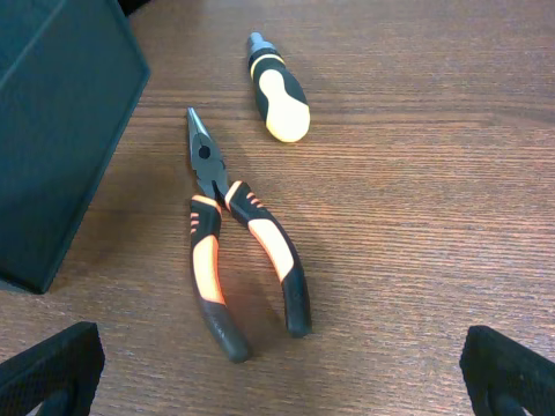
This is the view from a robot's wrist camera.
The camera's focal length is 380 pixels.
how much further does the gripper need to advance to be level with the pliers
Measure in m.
approx. 0.123 m
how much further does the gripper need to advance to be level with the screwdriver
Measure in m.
approx. 0.157 m
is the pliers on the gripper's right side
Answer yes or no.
no
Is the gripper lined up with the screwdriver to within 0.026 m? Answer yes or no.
no
